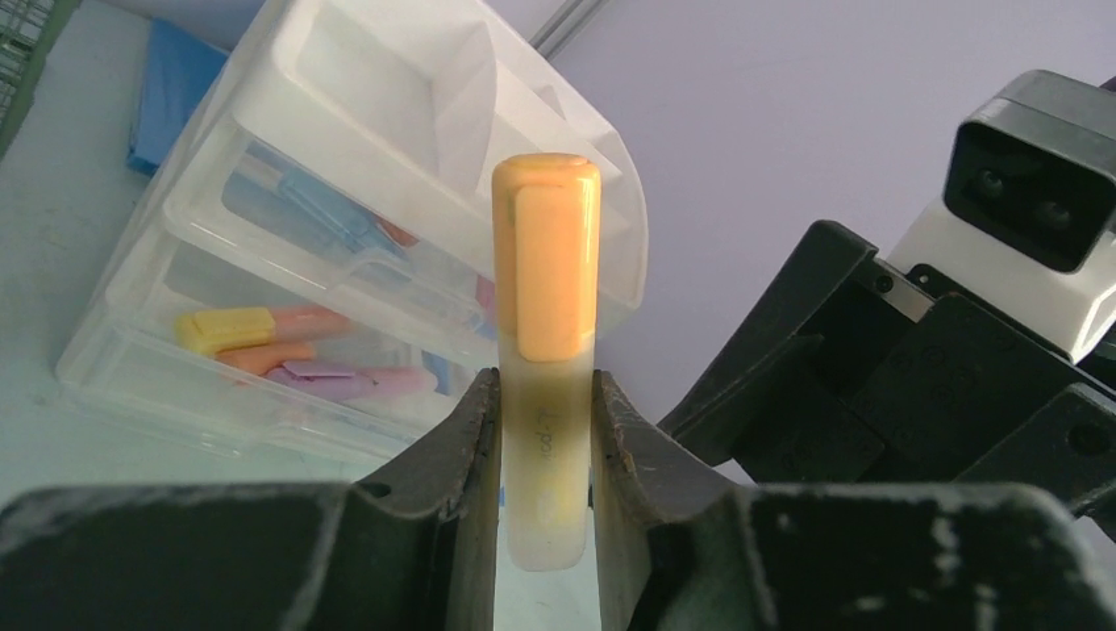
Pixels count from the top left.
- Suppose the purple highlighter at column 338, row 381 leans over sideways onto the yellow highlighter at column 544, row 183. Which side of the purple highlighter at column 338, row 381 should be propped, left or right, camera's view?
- right
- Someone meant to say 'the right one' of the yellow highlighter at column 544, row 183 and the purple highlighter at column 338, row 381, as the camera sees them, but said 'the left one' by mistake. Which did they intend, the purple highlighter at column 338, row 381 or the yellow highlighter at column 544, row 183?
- the yellow highlighter
